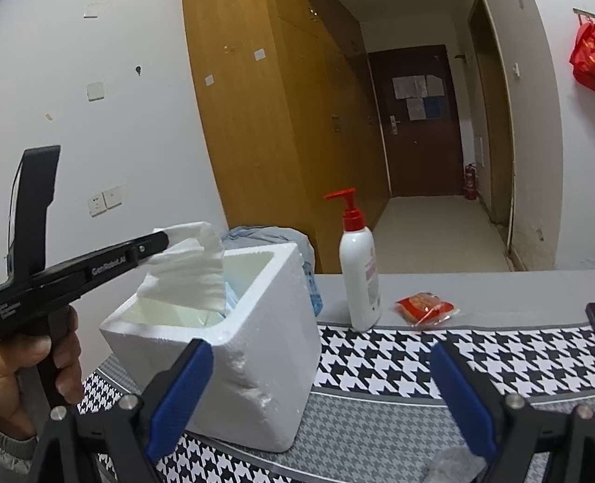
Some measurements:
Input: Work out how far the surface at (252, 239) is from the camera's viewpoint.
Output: 1.58 meters
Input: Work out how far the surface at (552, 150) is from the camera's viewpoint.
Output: 0.86 meters
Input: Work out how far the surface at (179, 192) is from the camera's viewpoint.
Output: 1.45 meters
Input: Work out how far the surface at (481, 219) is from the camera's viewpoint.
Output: 2.47 meters
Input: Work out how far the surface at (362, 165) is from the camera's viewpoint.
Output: 2.53 meters
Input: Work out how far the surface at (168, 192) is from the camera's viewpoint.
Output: 1.38 meters
